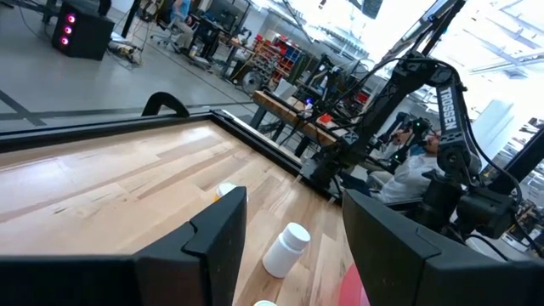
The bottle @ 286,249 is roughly 4 centimeters across.
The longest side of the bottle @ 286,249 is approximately 8 centimeters.
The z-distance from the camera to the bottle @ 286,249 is 36 centimeters.
